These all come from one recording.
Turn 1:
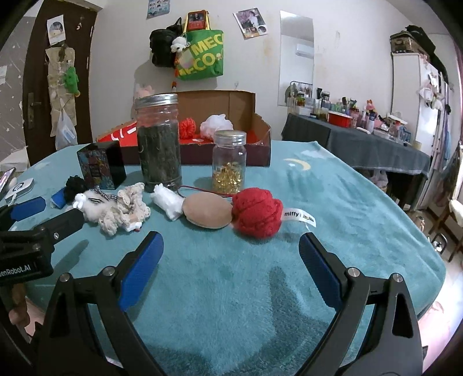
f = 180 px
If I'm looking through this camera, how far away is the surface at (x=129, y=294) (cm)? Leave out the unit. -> 6.0
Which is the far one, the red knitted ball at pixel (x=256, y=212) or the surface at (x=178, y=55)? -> surface at (x=178, y=55)
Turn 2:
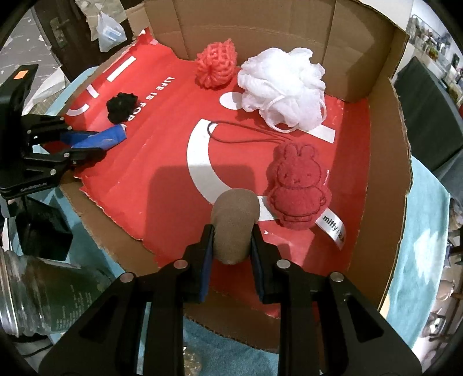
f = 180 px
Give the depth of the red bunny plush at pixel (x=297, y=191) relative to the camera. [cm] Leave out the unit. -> 11.3
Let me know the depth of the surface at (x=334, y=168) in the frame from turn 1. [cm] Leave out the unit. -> 33.5
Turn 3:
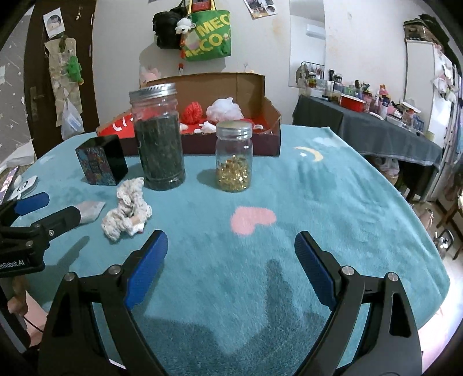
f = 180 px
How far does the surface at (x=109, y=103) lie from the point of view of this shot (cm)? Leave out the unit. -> 127.3
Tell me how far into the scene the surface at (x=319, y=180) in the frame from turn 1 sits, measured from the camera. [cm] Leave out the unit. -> 27.9
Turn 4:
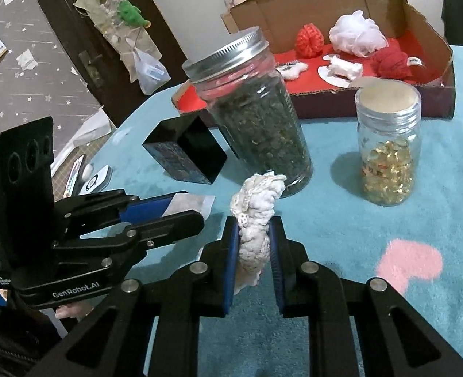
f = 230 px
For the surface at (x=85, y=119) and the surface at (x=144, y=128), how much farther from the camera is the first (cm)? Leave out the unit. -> 53.9
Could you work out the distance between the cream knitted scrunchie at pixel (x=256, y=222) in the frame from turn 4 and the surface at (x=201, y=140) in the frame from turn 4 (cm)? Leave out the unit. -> 13.2
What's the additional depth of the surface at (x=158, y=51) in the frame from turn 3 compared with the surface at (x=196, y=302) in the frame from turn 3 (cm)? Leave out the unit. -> 93.1
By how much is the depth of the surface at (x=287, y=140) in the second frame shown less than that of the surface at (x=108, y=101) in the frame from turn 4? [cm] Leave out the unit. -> 99.7
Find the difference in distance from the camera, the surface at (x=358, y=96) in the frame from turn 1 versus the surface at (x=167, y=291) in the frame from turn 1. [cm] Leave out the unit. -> 108.4
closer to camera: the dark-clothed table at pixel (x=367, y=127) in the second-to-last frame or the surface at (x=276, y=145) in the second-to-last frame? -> surface at (x=276, y=145) in the second-to-last frame
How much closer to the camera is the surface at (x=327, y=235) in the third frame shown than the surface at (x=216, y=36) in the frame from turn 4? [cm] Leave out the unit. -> 116.2
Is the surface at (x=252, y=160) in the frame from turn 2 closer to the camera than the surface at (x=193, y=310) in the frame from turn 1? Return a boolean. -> False
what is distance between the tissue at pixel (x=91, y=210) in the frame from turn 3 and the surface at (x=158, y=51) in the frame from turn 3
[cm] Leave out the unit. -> 144.5
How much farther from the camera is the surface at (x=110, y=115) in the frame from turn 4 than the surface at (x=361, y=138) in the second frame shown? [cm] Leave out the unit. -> 105.0
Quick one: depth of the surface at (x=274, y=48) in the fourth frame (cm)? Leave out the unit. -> 41.1
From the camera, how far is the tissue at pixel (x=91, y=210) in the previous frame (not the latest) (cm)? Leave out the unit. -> 16.3
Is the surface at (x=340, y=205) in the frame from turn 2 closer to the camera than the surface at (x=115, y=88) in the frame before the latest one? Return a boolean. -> True
